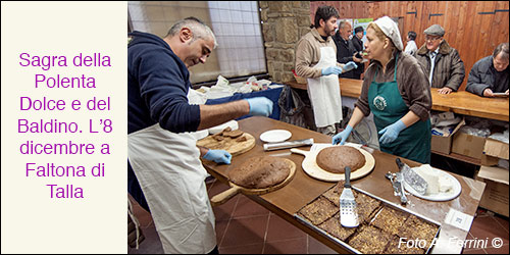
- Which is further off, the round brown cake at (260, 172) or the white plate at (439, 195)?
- The round brown cake.
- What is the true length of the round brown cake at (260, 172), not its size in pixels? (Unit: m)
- 0.36 m.
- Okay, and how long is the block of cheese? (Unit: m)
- 0.19 m.
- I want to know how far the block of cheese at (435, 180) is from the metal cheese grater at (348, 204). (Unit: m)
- 0.43 m.
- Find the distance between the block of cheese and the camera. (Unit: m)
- 1.28 m.
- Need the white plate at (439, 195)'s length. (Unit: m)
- 0.25 m.
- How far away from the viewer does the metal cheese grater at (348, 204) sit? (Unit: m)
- 1.23 m.
